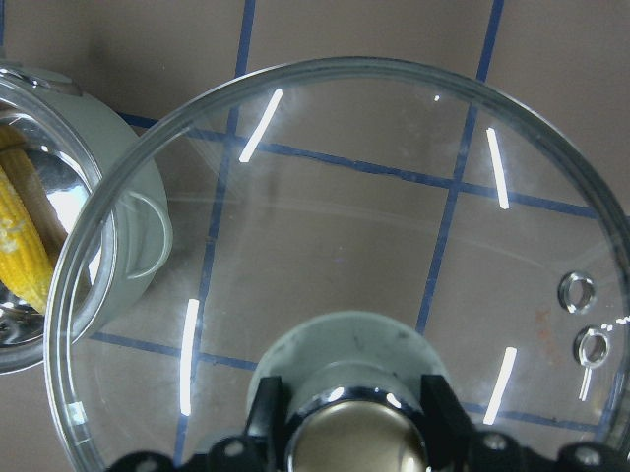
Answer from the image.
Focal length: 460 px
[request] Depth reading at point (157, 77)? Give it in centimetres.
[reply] 45.4
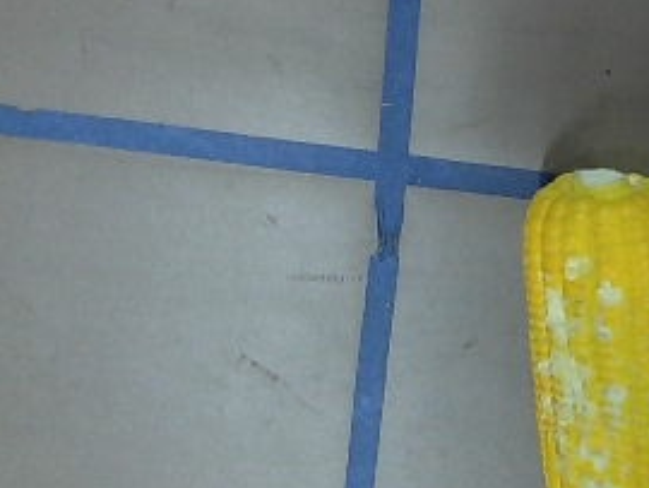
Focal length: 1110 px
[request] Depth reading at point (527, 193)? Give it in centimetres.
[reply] 35.4
